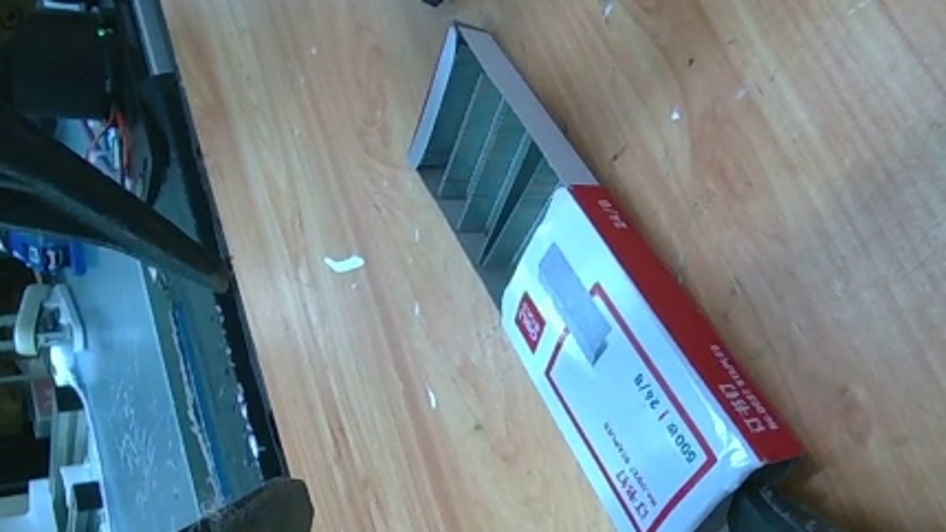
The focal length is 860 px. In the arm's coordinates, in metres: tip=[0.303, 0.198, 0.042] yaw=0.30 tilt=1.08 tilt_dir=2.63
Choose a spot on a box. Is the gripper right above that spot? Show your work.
Box: pixel (667, 427)
Going straight down, the gripper lands at: (614, 481)
Error right in the picture ≈ 0.013 m
Error up in the picture ≈ 0.013 m
Picture right, in the arm's axes = (cos(yaw), sin(yaw)) = (cos(0.30), sin(0.30)) = (0.955, 0.296)
Picture up, in the arm's axes = (-sin(yaw), cos(yaw)) = (-0.296, 0.955)
Move = error right × picture right + error up × picture up = 0.013 × (0.955, 0.296) + 0.013 × (-0.296, 0.955) = (0.009, 0.016) m
New position = tip + move = (0.303, 0.198) + (0.009, 0.016) = (0.312, 0.214) m
Distance to move = √(0.009² + 0.016²) = 0.018 m
Lined up (within 0.02 m)? 0.018 < 0.02, so yes
